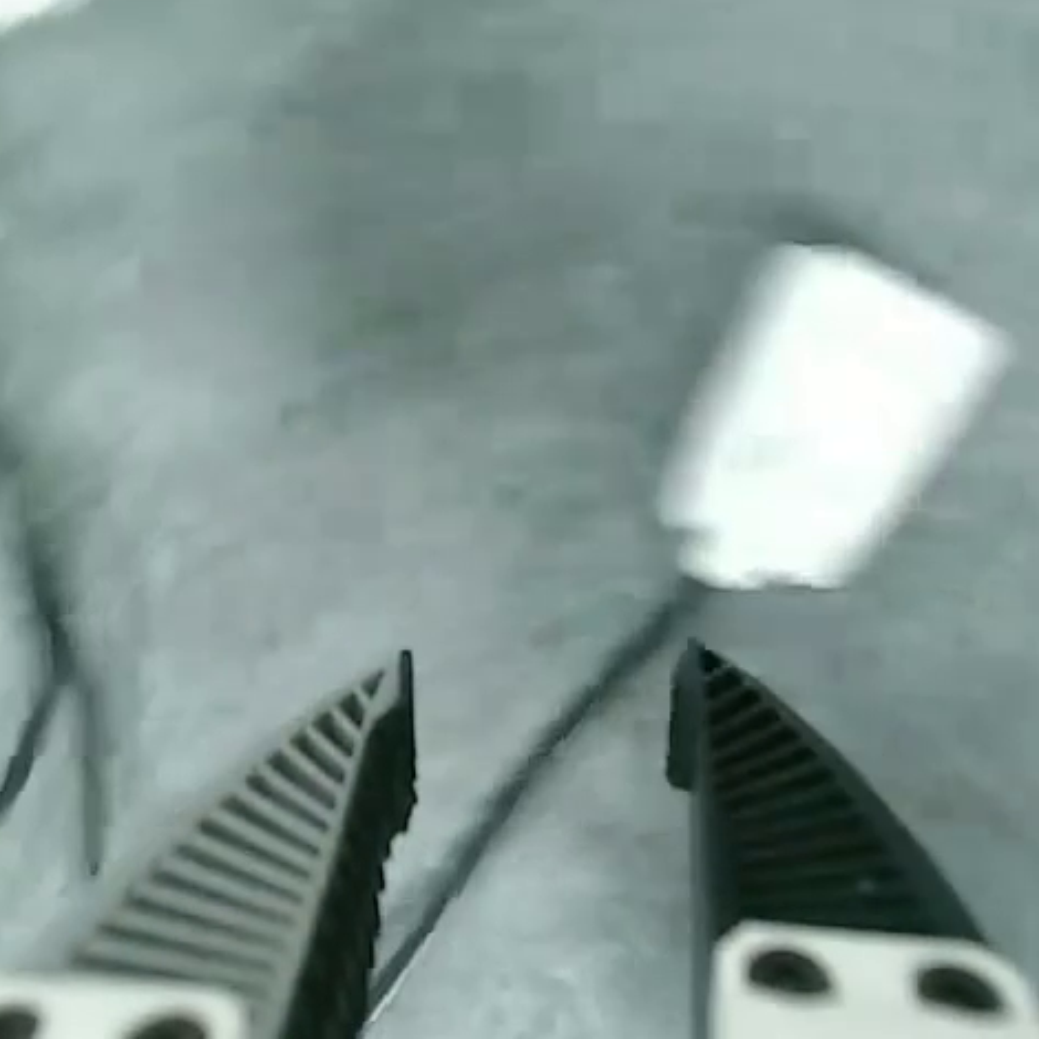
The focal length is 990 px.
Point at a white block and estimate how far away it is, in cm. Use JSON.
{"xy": [830, 418], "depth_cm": 15.5}
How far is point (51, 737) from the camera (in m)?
0.200
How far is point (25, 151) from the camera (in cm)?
17.7
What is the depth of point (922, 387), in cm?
15.2
